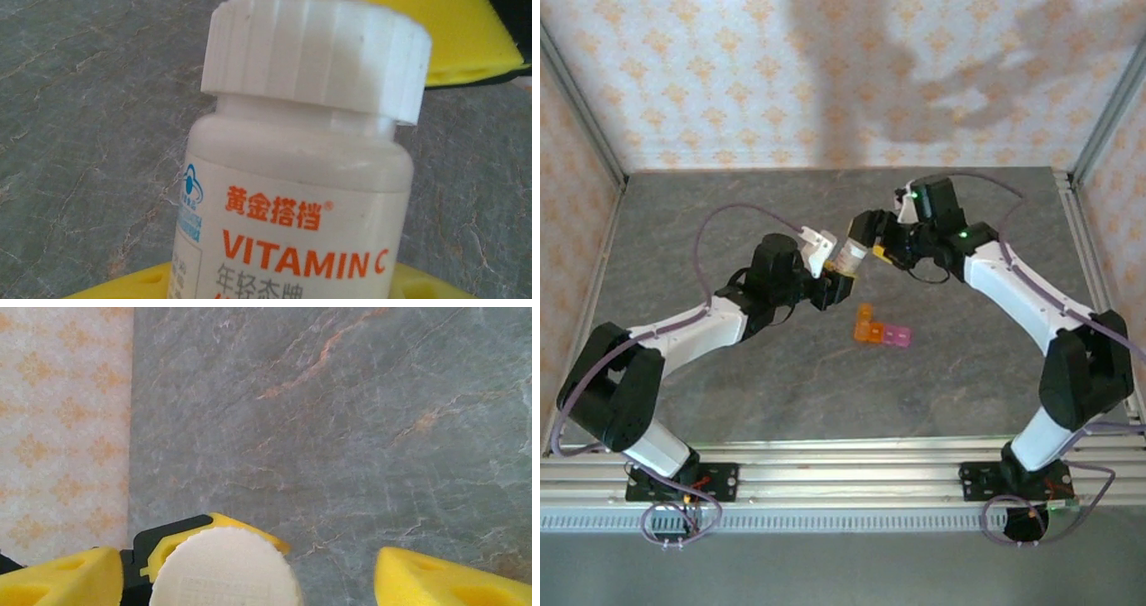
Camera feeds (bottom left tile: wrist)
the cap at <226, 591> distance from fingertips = 0.4 inches.
